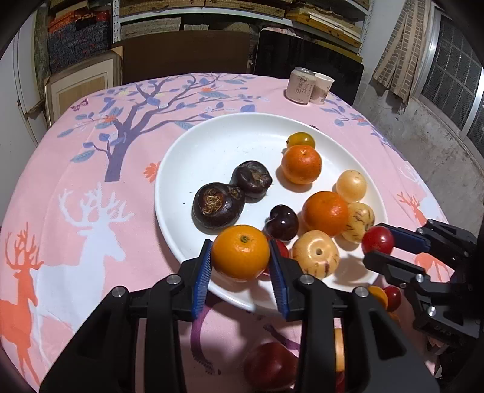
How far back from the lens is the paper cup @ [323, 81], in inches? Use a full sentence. Seen from the camera, the paper cup @ [323, 81] lies at a depth of 14.8 inches.
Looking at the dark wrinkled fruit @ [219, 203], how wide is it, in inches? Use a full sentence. The real width of the dark wrinkled fruit @ [219, 203] is roughly 1.7 inches.
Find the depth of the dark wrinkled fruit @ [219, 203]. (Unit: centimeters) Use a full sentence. The depth of the dark wrinkled fruit @ [219, 203] is 15.4 centimeters.
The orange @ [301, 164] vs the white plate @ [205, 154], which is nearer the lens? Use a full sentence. Comparing the orange @ [301, 164] with the white plate @ [205, 154], the nearer to the camera is the orange.
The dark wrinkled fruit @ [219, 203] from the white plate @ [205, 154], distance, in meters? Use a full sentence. The dark wrinkled fruit @ [219, 203] and the white plate @ [205, 154] sit about 0.086 meters from each other.
